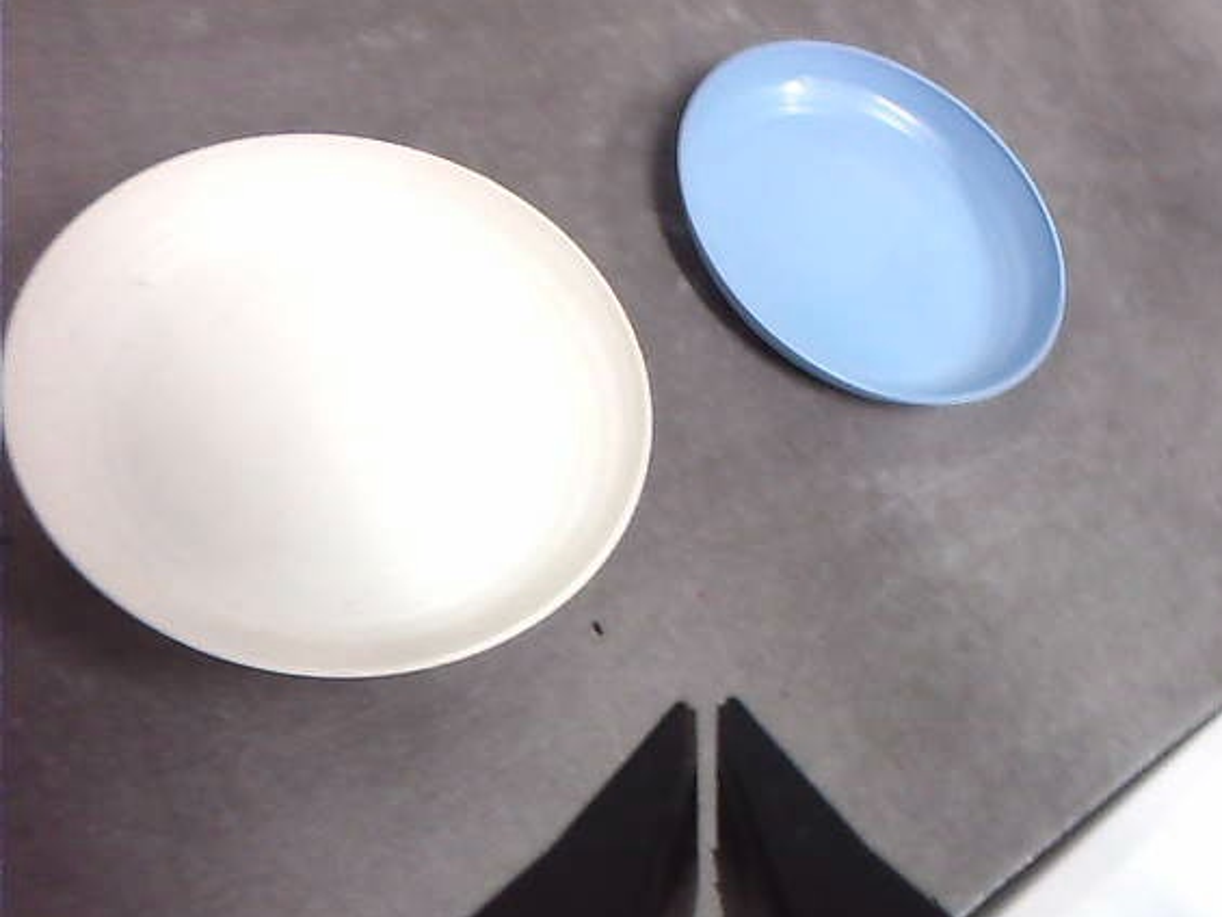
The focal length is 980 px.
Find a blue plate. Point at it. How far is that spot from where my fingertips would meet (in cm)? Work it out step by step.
Where the fingertips would meet: at (716, 730), depth ≈ 12.3 cm
Blue plate: at (870, 217), depth ≈ 48.3 cm
Ahead = object depth - fingertip depth = 48.3 - 12.3 = 36.0 cm
Right of the fingertips ≈ 7.9 cm
Down from the fingertips ≈ -16.6 cm
Distance = √(ahead² + right² + down²) = √(36.0² + 7.9² + (-16.6)²) = 40.4 cm
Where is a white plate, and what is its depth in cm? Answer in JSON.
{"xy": [327, 403], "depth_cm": 34.2}
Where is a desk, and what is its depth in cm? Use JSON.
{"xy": [866, 602], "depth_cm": 39.9}
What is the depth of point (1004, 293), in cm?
49.1
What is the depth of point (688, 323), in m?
0.422
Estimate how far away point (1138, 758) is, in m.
0.417
